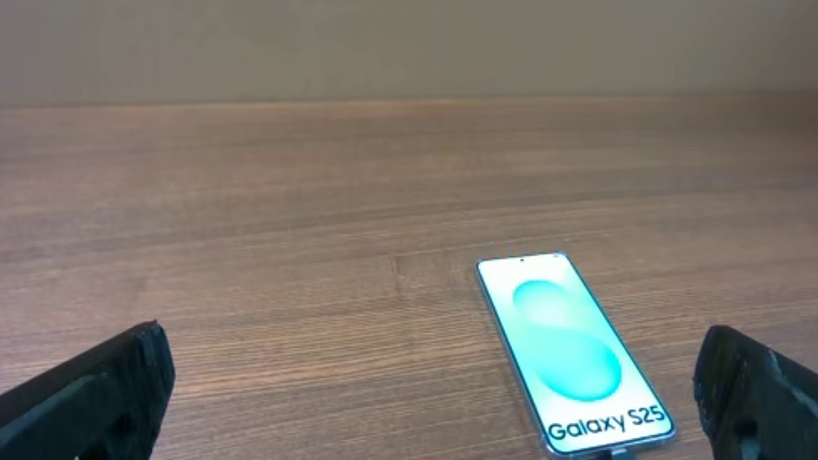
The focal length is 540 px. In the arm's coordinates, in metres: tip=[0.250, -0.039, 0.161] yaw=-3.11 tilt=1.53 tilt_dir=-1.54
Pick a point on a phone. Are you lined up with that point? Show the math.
Phone: pixel (599, 412)
Where the gripper would land, going straight down: below the picture
Offset right in the picture ≈ 0.095 m
Offset up in the picture ≈ 0.117 m
Picture right, in the arm's axes = (cos(yaw), sin(yaw)) = (cos(-3.11), sin(-3.11)) = (-1.000, -0.032)
Picture up, in the arm's axes = (-sin(yaw), cos(yaw)) = (0.032, -1.000)
Move = offset right * picture right + offset up * picture up = 0.095 * (-1.000, -0.032) + 0.117 * (0.032, -1.000) = (-0.091, -0.120) m
New position = tip + move = (0.250, -0.039) + (-0.091, -0.120) = (0.159, -0.159) m
Distance to move = sqrt((-0.091)^2 + (-0.120)^2) = 0.151 m
Lined up (within 0.02 m)? 0.151 >= 0.02, so no
